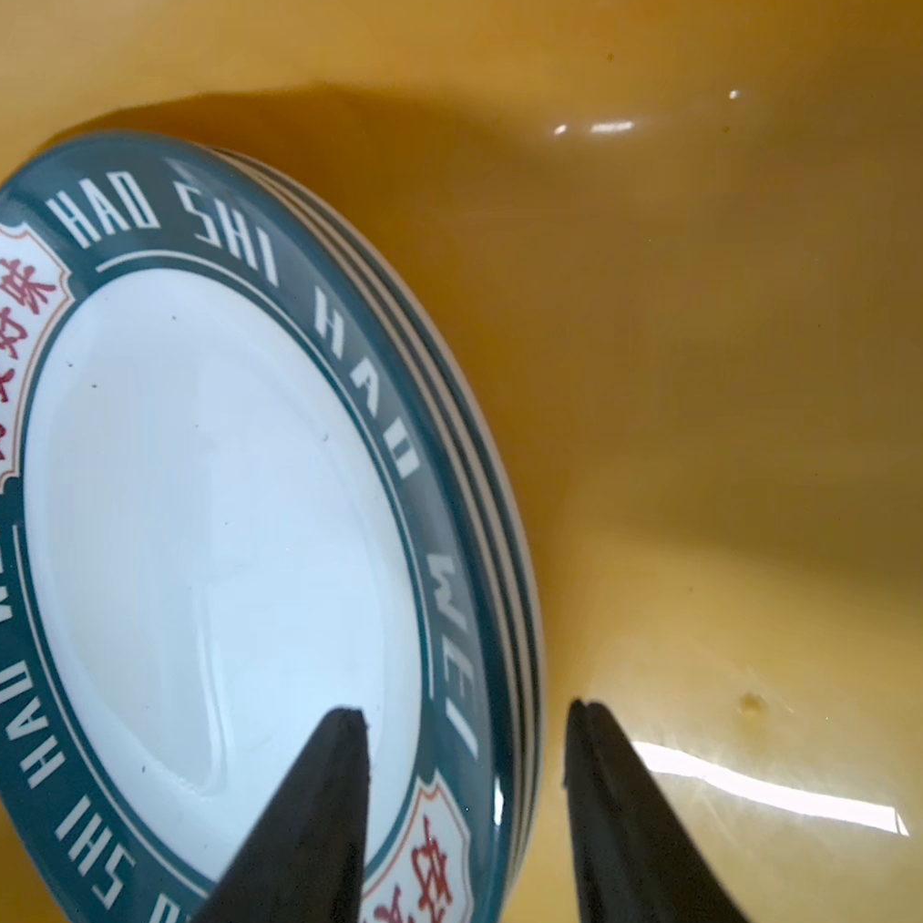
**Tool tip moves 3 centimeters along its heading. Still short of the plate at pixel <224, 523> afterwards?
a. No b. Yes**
b

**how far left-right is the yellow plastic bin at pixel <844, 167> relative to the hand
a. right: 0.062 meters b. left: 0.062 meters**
a

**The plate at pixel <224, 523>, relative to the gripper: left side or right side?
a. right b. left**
b

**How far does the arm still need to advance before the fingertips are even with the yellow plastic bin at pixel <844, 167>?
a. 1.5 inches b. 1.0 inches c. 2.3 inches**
a

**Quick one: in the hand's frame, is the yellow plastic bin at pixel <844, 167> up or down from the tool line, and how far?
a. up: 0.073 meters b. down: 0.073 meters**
a

